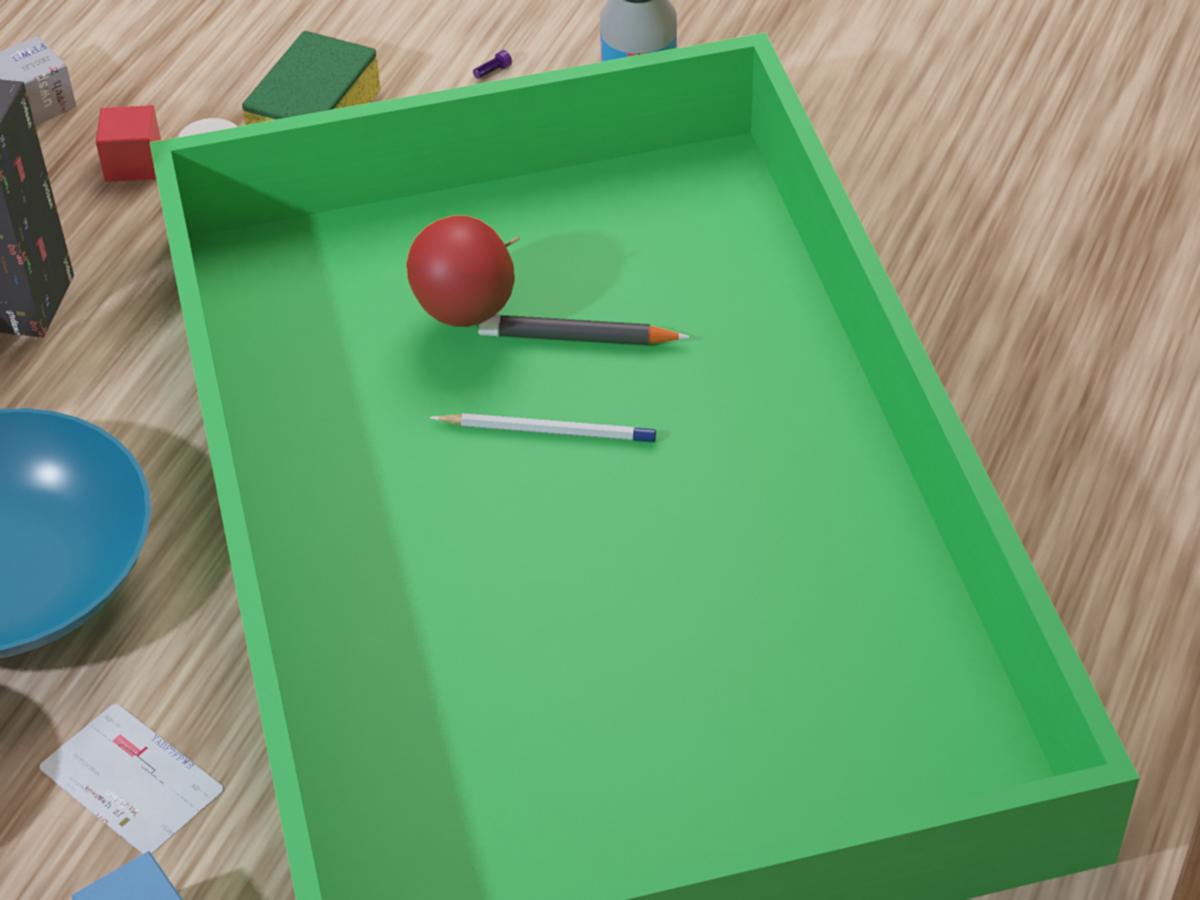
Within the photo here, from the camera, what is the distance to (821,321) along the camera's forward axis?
1409 mm

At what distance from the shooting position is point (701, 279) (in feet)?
4.715

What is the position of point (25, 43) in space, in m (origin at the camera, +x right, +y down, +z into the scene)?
(-0.390, -0.276, 1.559)

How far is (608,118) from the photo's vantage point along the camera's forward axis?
4.893 ft

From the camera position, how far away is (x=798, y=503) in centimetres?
131.0

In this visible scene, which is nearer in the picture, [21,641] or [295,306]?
[21,641]

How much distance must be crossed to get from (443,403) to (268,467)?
0.111 m

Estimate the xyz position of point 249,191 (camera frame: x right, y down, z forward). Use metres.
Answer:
(-0.223, -0.164, 1.460)

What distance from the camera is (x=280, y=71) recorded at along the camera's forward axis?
1.534m

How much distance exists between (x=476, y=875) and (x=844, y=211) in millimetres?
467

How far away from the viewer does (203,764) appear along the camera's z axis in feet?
3.942

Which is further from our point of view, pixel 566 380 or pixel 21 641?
pixel 566 380

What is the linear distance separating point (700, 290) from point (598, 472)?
164 millimetres

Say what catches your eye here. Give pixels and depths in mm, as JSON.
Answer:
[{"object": "pencil", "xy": [551, 427], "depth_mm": 1345}, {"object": "bolt", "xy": [493, 64], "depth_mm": 1578}]

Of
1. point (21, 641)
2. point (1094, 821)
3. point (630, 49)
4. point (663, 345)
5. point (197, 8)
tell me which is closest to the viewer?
point (1094, 821)

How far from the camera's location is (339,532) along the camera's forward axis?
1303mm

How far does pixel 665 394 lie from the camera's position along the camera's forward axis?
1371mm

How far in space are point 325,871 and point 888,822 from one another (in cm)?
28.5
